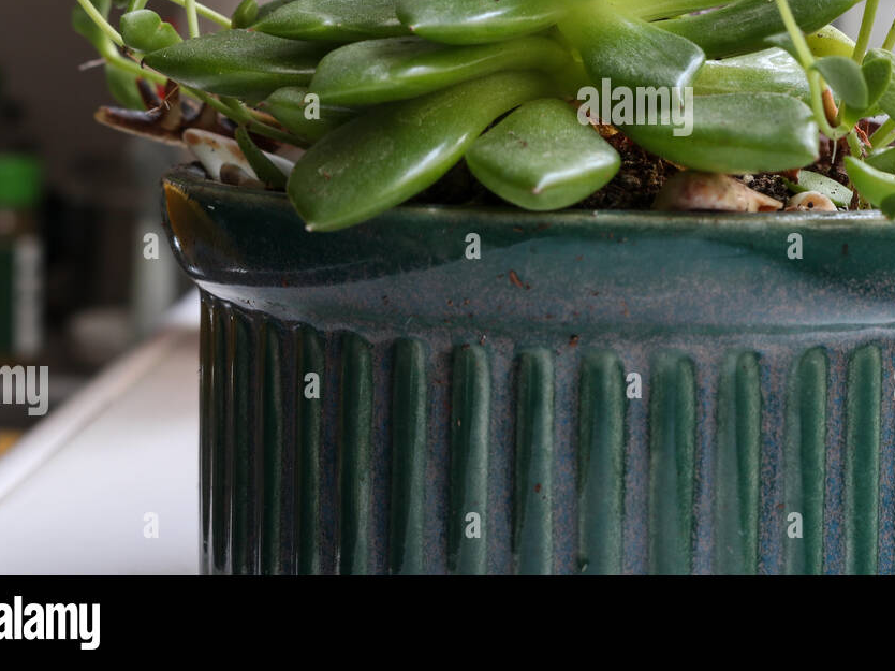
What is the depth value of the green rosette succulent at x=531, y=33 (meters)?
0.275 meters.
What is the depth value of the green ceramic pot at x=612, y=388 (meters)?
0.261 meters.
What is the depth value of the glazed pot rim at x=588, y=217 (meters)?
0.250 meters.
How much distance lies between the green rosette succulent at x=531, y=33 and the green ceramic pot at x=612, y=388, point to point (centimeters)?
5.8 centimeters.
